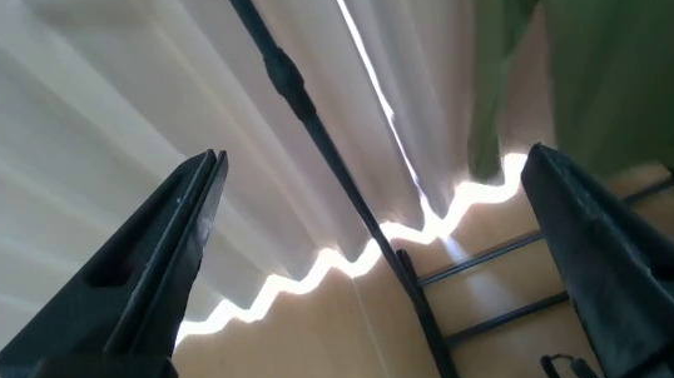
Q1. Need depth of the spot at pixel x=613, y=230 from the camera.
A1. 11.0 centimeters.

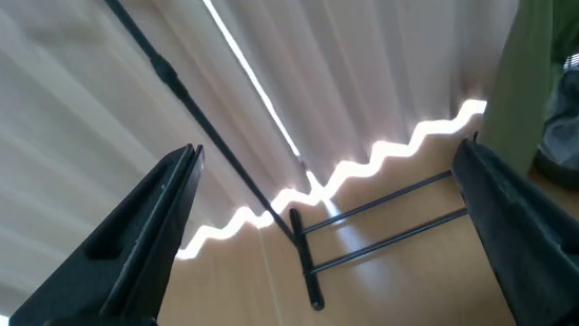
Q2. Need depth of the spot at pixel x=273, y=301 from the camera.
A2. 112.9 centimeters.

